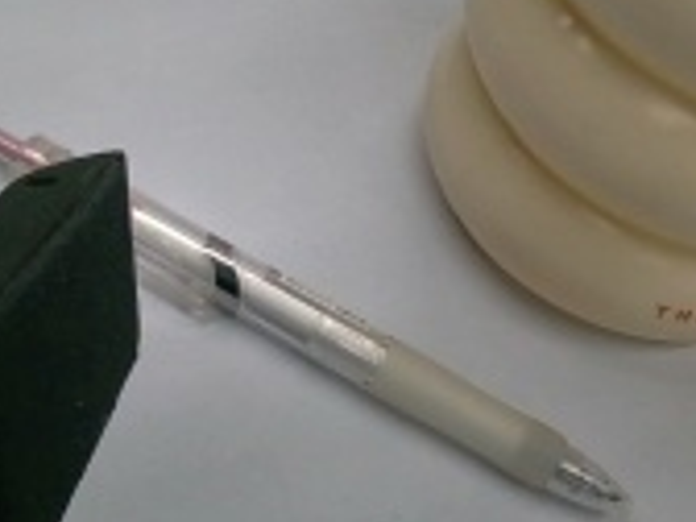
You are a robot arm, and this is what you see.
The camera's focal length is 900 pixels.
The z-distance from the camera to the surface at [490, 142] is 18cm.
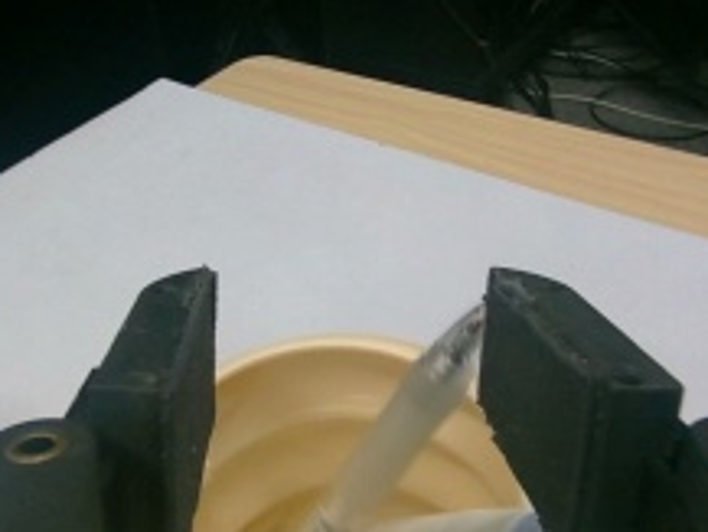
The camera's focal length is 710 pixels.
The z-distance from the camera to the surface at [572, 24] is 187cm.
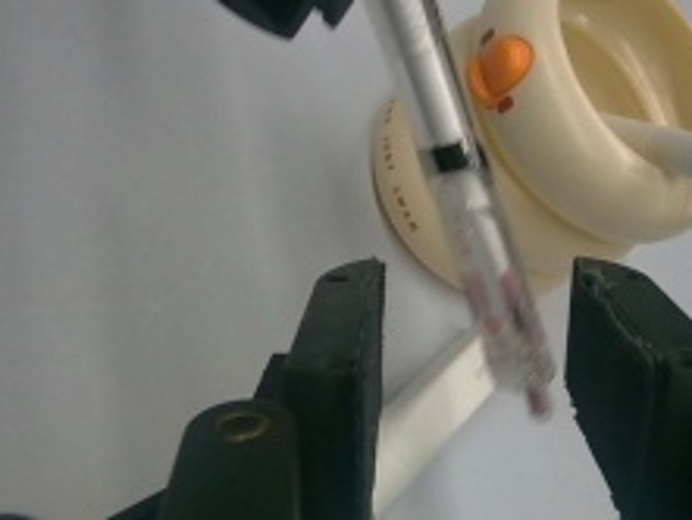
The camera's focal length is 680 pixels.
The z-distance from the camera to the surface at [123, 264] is 21cm.
